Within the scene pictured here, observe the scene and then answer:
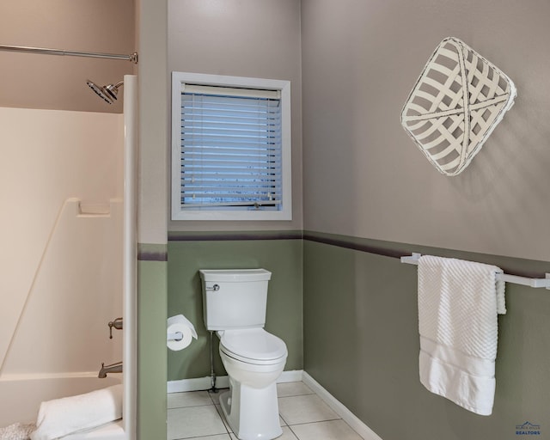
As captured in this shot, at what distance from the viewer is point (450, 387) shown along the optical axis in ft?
5.68

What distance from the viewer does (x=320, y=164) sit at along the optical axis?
10.5 feet

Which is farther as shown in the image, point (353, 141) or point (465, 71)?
point (353, 141)

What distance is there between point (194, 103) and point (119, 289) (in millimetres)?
1398

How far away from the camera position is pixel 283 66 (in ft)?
11.6

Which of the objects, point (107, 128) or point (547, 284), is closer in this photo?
point (547, 284)

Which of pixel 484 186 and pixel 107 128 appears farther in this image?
pixel 107 128

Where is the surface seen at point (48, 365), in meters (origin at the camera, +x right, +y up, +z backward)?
(-1.21, -0.78, -2.59)

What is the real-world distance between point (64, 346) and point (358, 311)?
5.33ft

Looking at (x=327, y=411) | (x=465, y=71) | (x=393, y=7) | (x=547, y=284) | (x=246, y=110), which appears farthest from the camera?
(x=246, y=110)

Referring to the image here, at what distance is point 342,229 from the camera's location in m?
2.88

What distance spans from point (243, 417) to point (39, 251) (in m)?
1.51

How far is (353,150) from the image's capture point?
8.99 ft

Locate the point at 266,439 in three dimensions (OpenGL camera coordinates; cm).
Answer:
(-4, -116, -255)

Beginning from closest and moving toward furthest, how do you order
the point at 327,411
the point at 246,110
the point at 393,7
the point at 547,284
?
the point at 547,284 < the point at 393,7 < the point at 327,411 < the point at 246,110

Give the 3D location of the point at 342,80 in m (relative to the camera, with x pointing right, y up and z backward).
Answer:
(0.40, 0.83, -2.88)

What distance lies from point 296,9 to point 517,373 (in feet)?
9.57

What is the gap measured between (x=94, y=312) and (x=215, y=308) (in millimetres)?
746

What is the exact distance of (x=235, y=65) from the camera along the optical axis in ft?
11.2

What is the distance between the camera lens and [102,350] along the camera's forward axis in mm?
2688

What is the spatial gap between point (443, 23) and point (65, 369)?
8.27 ft

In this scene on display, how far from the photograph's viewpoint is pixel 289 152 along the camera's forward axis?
3.51 m

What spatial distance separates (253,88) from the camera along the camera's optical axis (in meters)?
3.47
